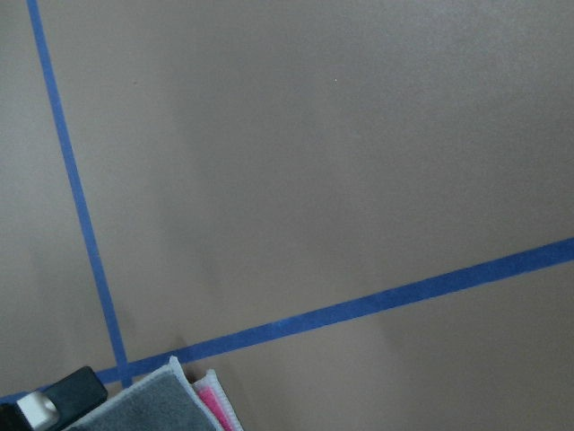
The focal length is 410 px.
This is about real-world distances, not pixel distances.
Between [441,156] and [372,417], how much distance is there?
14.2 cm

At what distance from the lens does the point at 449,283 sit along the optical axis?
20.7cm

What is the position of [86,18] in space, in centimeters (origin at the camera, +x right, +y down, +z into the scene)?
(-14.0, -13.6, 28.8)

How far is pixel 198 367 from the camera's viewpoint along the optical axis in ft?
0.854

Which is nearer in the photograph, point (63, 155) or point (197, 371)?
point (197, 371)

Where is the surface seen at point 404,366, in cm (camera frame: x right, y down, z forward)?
(6.1, 8.0, 21.6)

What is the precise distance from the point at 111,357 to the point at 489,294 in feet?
0.797

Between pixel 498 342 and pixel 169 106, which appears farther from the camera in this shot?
pixel 169 106

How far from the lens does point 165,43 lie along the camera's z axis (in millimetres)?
265

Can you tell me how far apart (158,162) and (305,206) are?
10.4cm

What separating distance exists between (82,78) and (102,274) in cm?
13.8

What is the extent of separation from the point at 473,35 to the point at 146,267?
0.232 meters

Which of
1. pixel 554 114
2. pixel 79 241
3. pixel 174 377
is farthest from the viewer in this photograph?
pixel 79 241

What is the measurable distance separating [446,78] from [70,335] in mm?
297

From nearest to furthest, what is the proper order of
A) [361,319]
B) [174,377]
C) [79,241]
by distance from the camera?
[361,319] → [174,377] → [79,241]

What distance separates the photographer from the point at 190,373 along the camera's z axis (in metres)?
0.263

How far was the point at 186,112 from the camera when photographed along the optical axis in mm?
260

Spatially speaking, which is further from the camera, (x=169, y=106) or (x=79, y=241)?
(x=79, y=241)

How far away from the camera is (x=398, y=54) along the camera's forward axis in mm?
214

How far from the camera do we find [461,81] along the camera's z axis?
204 millimetres

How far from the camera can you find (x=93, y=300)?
0.290 metres

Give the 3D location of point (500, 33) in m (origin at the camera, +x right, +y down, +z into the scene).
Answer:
(0.102, -0.086, 0.197)

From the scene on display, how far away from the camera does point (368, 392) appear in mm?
223
